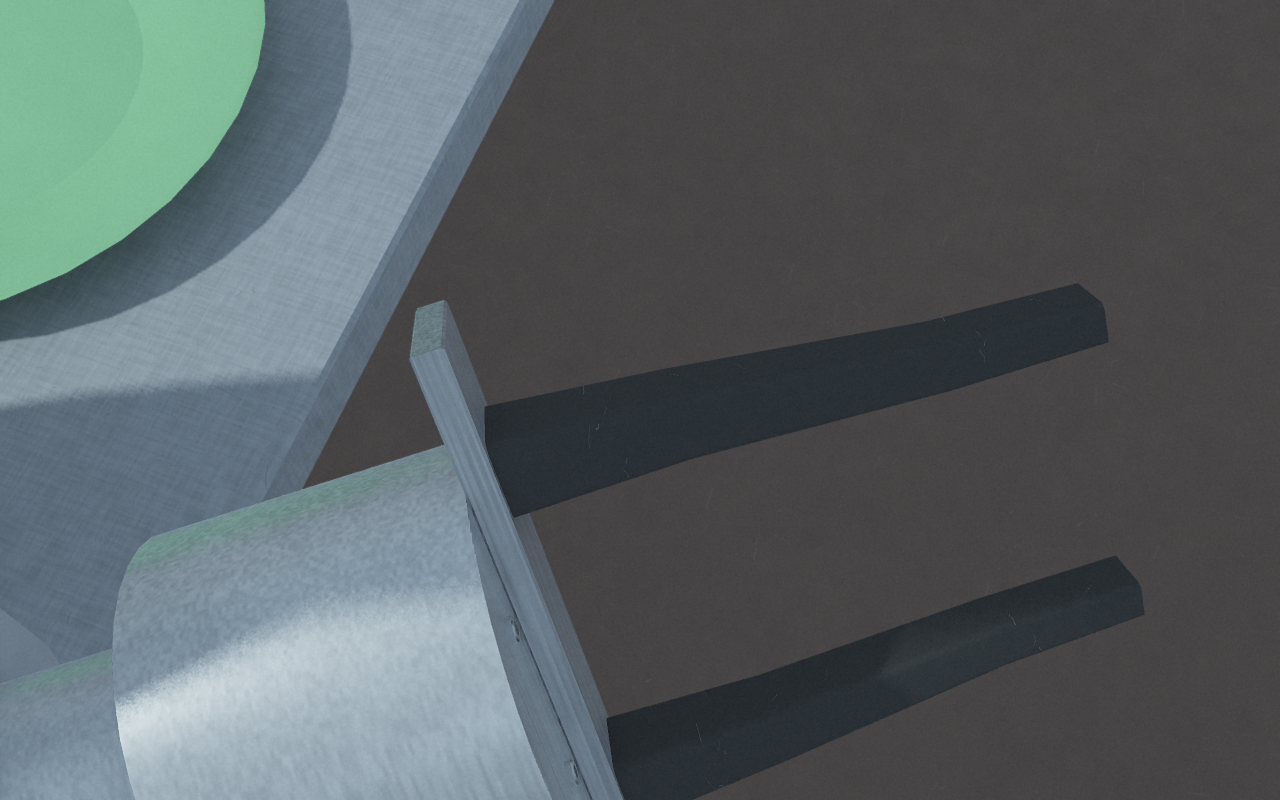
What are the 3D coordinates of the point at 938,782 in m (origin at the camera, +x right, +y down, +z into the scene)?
(0.299, 0.384, 1.268)

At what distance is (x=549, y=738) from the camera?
225 millimetres

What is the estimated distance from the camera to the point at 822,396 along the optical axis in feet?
0.727

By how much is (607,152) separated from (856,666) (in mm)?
1401

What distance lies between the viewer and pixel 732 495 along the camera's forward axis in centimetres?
140.1

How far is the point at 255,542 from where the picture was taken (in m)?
0.223

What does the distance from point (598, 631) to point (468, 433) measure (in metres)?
1.145

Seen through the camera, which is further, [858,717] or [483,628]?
[858,717]

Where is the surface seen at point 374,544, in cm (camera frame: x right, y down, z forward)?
(-4.5, 2.5, 21.5)

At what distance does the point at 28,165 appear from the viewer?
0.457 m

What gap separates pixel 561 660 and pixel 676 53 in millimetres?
1530

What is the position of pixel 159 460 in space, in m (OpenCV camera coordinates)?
(-0.157, 0.020, 0.412)

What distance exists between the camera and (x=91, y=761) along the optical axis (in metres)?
0.225

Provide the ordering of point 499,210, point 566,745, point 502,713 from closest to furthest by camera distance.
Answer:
1. point 502,713
2. point 566,745
3. point 499,210

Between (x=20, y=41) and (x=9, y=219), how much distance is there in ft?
0.275

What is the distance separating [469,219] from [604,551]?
1.516ft

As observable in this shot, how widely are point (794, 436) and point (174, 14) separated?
3.382 feet

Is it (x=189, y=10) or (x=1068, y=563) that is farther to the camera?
(x=1068, y=563)

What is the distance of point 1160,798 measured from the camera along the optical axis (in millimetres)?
1264

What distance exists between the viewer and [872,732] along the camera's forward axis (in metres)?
1.289

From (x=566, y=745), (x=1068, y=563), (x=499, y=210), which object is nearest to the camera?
(x=566, y=745)

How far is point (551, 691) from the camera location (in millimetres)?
237
